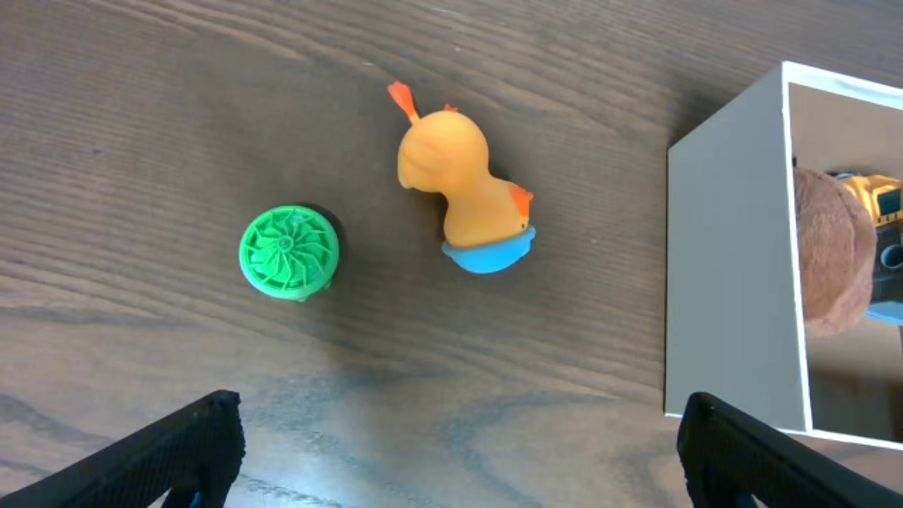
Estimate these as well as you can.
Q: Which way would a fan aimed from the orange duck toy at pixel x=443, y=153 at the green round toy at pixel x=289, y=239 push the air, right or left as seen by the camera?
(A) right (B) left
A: (B) left
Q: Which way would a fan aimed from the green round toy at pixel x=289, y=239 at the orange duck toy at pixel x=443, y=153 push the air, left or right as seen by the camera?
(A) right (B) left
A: (A) right
